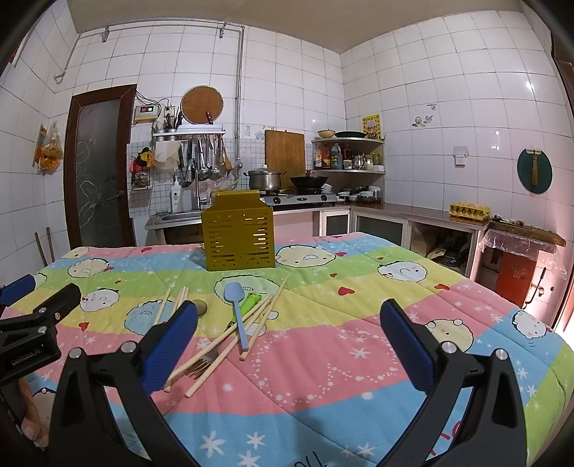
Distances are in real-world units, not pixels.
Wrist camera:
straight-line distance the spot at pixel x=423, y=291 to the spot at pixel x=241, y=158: 1.79 metres
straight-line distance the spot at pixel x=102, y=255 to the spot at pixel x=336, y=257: 0.66 metres
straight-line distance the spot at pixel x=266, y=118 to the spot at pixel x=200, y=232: 1.26 metres
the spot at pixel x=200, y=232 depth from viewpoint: 1.27 metres
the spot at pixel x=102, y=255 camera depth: 0.49 metres
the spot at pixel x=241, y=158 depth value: 1.80 metres
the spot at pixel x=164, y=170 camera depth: 1.50 metres
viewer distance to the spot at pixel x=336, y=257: 0.49 metres
